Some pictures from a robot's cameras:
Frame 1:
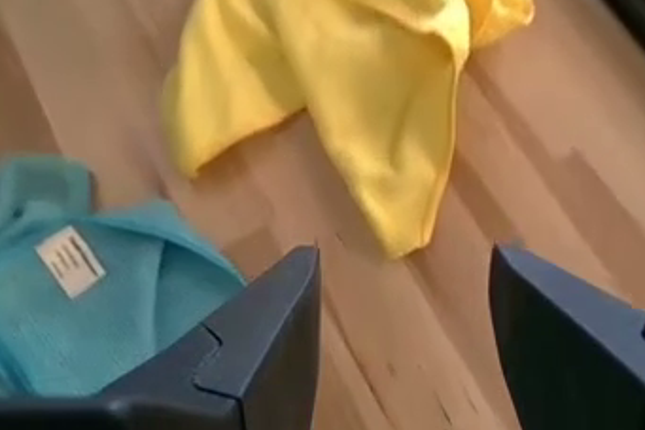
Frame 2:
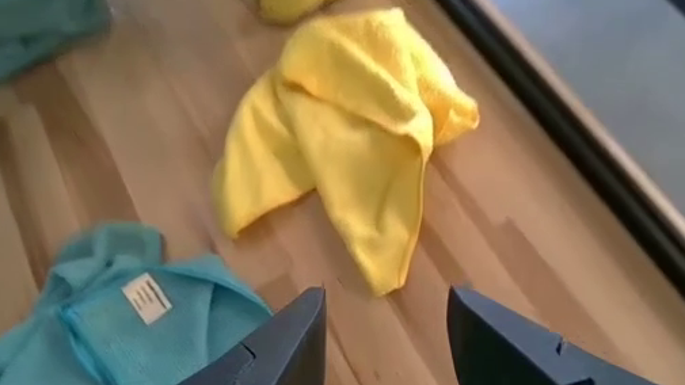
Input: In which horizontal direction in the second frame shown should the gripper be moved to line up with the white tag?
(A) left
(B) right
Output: A
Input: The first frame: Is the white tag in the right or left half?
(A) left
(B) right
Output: A
